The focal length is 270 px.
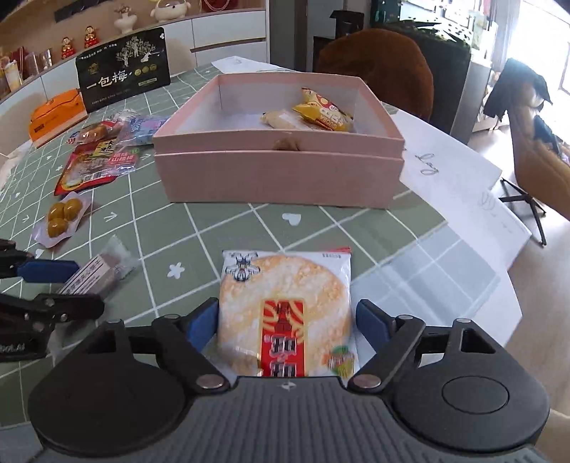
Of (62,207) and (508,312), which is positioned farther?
(62,207)

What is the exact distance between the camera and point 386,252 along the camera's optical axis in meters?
0.191

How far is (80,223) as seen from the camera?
21.1 cm

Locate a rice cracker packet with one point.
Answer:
(285,313)

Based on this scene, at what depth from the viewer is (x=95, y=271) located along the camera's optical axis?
0.167 m

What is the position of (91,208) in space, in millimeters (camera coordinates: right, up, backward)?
(-212, 35, -226)

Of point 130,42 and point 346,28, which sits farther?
point 346,28

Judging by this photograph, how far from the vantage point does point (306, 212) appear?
0.216 m

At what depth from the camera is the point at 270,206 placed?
0.725 ft

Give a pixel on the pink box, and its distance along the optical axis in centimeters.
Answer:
(278,178), 20.1 centimeters

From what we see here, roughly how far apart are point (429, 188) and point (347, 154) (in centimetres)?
11.9

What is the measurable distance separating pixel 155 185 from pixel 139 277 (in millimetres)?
114

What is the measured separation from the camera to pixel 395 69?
723 millimetres

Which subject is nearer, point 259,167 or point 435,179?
point 259,167

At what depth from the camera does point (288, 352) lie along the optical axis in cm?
11.4

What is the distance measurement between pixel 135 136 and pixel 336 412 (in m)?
0.355

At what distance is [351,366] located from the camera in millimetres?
116

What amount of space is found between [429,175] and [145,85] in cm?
62.9

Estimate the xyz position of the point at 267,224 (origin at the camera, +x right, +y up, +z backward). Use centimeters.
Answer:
(-1.6, 1.3, -20.8)
